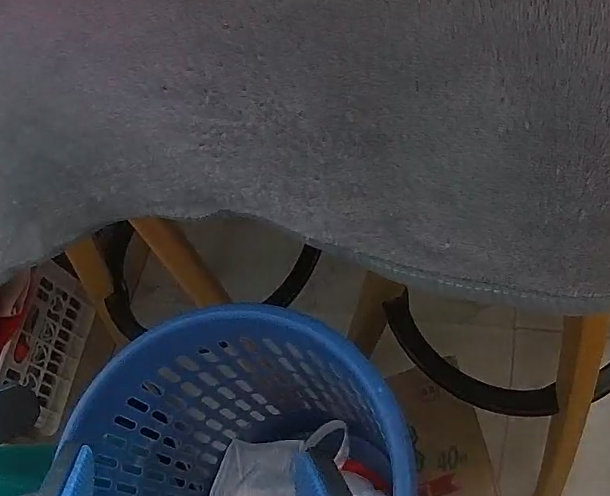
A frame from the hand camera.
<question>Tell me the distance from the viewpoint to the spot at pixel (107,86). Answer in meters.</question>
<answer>Approximately 0.176 m</answer>
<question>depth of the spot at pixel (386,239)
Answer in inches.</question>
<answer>Approximately 8.4 in</answer>
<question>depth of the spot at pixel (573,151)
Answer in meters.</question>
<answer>Approximately 0.140 m</answer>
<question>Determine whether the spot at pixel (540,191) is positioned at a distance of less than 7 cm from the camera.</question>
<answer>No</answer>
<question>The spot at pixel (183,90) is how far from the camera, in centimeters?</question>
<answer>Approximately 17.3 cm</answer>
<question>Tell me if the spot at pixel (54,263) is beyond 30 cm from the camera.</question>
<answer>Yes</answer>
